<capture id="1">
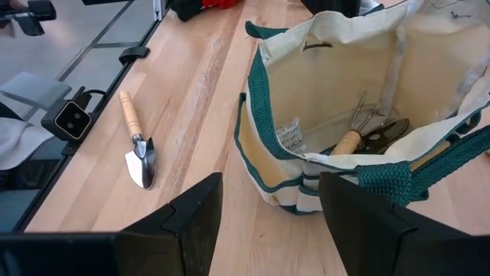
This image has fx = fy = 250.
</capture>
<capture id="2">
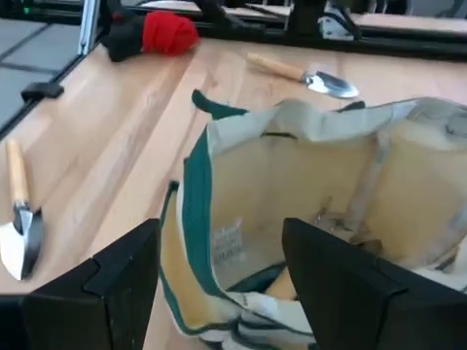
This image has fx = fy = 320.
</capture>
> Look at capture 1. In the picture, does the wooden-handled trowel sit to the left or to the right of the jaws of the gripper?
Left.
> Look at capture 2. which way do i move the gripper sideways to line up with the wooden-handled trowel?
Left.
